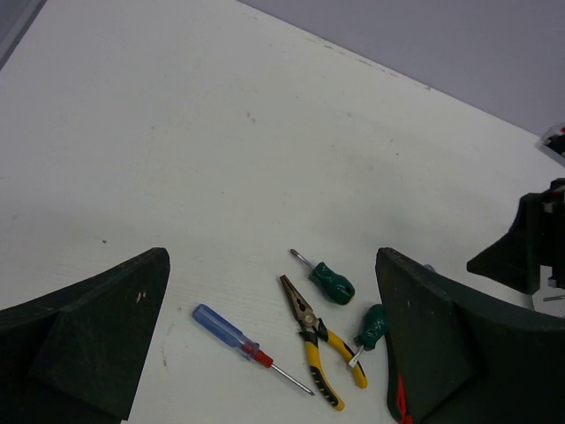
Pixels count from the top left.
To approach the blue screwdriver @ (205, 315) from its side facing toward the gripper, should you come in from the left or right, in the camera's view?
(1) right
(2) left
Answer:
1
If a laser dot intended for the green screwdriver @ (334, 284) fell on the blue screwdriver @ (205, 315), would the dot be off to the right or left of where it should be?
(1) right
(2) left
Answer:
2
